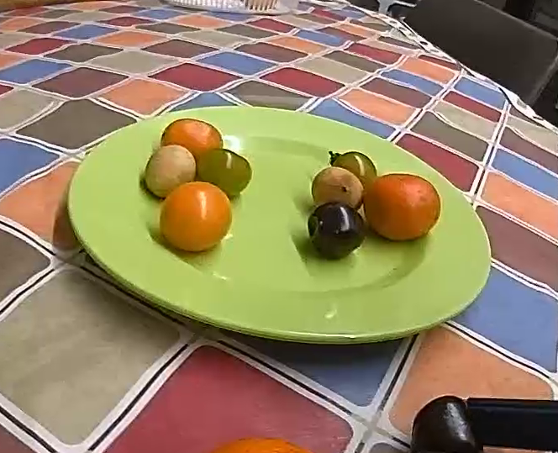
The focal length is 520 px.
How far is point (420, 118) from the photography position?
0.480m

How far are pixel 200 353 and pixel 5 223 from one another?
5.38 inches

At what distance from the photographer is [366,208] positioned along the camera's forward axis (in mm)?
267

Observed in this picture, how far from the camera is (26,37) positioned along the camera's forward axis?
1.918ft

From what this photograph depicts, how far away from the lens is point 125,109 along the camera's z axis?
38.6 cm

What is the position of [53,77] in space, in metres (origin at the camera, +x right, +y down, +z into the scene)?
(-0.206, -0.151, 0.445)

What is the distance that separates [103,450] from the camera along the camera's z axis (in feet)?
0.495

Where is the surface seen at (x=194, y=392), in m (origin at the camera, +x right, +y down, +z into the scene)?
(-0.031, 0.059, 0.177)

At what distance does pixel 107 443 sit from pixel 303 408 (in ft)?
0.235

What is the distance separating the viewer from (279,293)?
21.3 cm

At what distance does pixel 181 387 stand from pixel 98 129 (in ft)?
0.771

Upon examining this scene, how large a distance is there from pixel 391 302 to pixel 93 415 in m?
0.128

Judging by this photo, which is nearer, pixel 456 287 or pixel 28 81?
pixel 456 287

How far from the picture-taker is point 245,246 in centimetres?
24.8

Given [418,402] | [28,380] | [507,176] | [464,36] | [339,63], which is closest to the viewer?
[28,380]

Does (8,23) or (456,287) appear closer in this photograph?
(456,287)

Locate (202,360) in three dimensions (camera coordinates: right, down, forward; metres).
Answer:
(-0.029, 0.050, 0.191)

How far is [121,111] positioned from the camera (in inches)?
15.07

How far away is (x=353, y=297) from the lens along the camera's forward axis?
217 mm

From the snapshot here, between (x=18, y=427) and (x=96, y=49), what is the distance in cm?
48.3

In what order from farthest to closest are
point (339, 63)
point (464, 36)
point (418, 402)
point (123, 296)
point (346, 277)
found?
point (464, 36)
point (339, 63)
point (346, 277)
point (123, 296)
point (418, 402)

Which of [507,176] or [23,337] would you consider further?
[507,176]

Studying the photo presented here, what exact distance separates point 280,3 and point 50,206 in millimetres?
657
